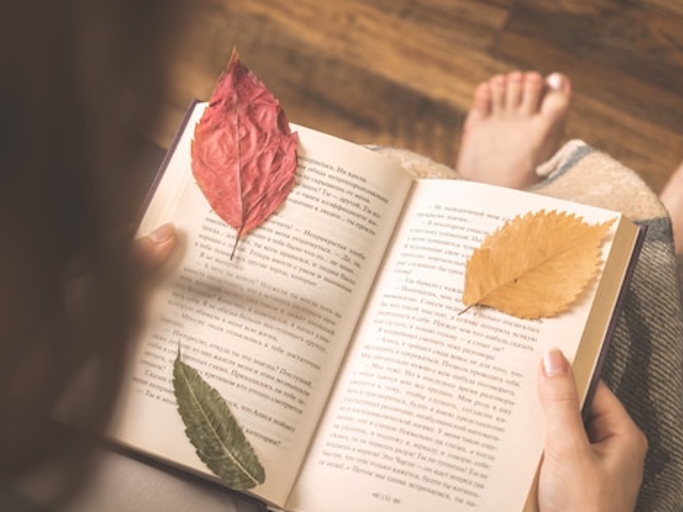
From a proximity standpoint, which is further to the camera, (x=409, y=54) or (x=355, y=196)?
(x=409, y=54)

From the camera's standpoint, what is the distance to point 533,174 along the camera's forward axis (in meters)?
1.11

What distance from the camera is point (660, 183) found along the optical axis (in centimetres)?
117

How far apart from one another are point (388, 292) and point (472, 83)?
22.2 inches

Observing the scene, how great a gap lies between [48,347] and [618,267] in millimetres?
445

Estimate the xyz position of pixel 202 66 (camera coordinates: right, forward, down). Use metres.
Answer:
(-0.19, 1.19, -0.26)

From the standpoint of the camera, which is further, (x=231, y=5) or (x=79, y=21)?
(x=231, y=5)

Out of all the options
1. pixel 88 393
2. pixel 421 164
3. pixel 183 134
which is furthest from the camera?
pixel 421 164

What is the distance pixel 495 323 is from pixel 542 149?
0.50 meters

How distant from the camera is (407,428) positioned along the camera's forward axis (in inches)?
26.4

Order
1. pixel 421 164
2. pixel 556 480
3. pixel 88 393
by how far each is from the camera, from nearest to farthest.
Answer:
pixel 88 393 < pixel 556 480 < pixel 421 164

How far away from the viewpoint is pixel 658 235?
33.3 inches

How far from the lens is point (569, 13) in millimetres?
1202

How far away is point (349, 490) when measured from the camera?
2.19ft

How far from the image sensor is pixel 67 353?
1.49 feet

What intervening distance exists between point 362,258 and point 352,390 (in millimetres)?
110

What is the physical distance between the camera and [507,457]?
0.65 meters

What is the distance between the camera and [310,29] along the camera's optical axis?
3.97 ft

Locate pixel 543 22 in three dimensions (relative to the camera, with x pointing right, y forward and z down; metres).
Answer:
(0.28, 1.21, -0.32)

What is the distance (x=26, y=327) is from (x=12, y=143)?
112 millimetres

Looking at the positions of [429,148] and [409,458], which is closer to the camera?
[409,458]

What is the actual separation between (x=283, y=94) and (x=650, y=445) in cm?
67

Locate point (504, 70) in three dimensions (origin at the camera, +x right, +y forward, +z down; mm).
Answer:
(223, 1199, -253)
